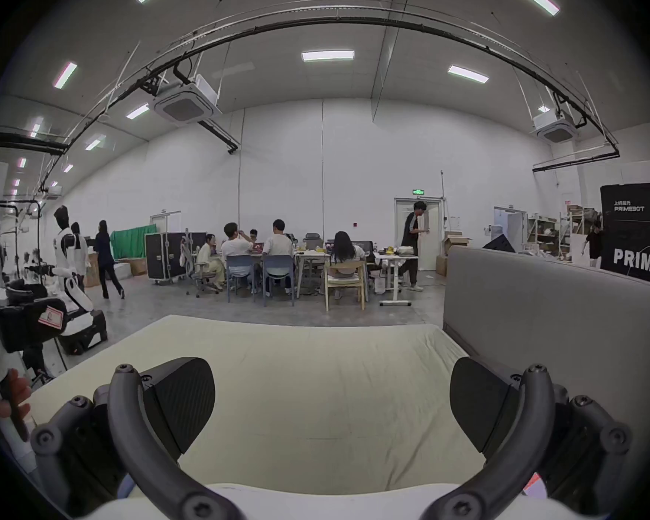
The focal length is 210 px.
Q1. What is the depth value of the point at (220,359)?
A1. 87.6 centimetres

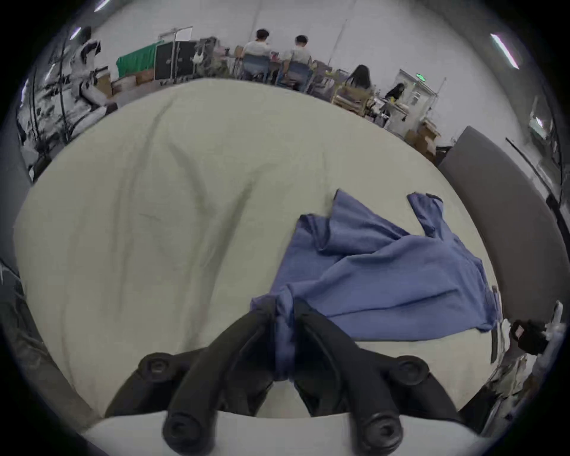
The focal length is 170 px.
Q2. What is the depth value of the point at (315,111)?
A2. 62.5 centimetres

